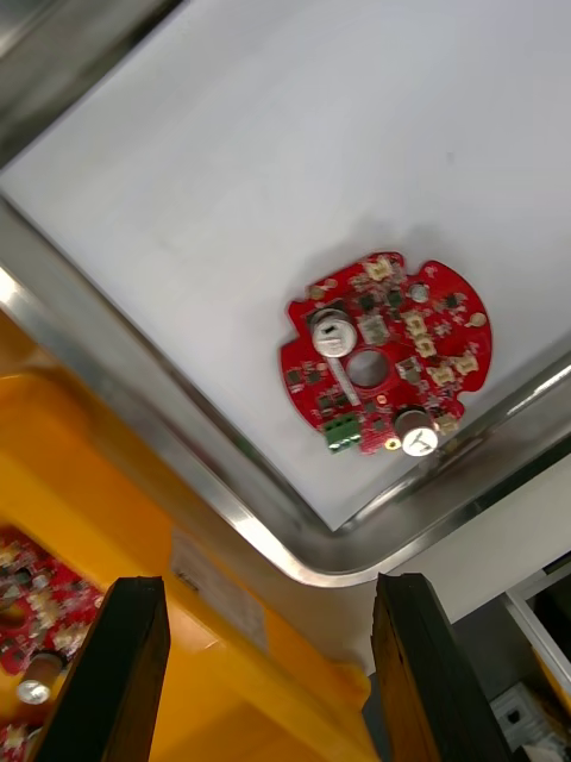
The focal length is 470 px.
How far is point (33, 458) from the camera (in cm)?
14.9
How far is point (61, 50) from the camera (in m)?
0.146
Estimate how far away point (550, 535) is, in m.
0.273
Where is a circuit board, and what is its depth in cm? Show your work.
Location: (363, 348)
Edges: (292, 403), (483, 307)
Apparent size = sqrt((483 - 292)**2 + (403 - 307)**2) = 214 px
Real size ~ 9.0 cm
Distance from the camera = focal length * real size / apparent size = 470 * 9.0 / 214 = 19.8 cm
